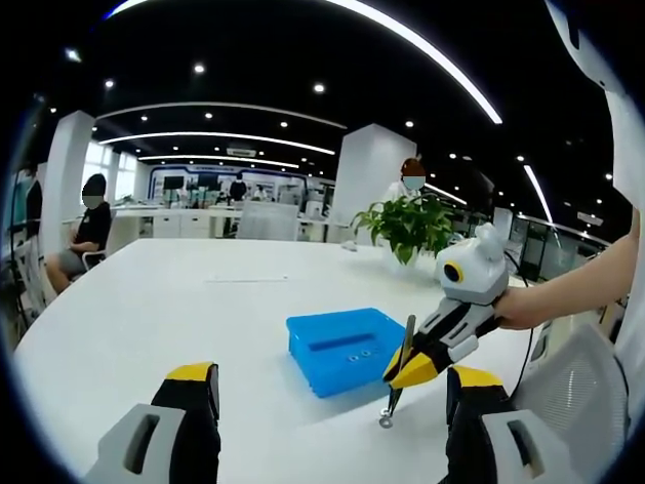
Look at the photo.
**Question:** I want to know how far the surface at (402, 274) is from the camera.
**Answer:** 0.822 m

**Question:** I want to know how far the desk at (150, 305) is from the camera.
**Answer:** 0.330 m

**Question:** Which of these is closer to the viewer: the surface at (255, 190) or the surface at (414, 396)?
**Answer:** the surface at (414, 396)

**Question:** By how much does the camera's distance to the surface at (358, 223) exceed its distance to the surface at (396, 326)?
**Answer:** 0.558 m

